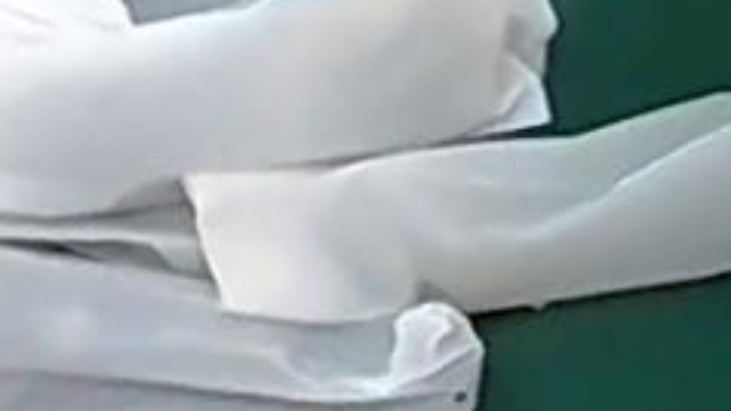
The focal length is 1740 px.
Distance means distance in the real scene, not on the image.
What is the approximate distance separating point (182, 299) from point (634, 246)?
4.04 inches

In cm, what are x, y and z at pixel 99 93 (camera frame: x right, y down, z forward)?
(-5.6, -2.4, 36.6)

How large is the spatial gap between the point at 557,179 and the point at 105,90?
0.098 meters

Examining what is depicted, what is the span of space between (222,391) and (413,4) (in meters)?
0.092

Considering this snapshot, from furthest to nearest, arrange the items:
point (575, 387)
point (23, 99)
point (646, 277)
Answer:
point (575, 387), point (646, 277), point (23, 99)

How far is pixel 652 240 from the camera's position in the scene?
15.48 inches

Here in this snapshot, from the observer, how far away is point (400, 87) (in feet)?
1.237

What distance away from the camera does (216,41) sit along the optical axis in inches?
14.49

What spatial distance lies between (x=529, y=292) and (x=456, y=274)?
0.079ft

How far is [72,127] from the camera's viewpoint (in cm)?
36.6

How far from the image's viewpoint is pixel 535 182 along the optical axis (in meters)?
0.374

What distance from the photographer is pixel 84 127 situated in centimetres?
36.7

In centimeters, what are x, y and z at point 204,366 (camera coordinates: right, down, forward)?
(-3.4, 3.4, 36.8)

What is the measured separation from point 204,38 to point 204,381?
0.073 meters

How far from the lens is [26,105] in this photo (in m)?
0.363

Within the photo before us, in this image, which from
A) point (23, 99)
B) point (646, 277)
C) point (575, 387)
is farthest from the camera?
point (575, 387)

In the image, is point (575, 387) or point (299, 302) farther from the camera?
point (575, 387)

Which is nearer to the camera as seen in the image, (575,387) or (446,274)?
(446,274)

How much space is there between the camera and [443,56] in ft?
1.246

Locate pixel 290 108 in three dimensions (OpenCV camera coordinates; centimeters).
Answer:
(-1.6, -2.1, 37.3)

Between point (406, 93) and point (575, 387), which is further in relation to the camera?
point (575, 387)

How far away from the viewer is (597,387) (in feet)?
1.442

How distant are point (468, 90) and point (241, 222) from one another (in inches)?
2.42
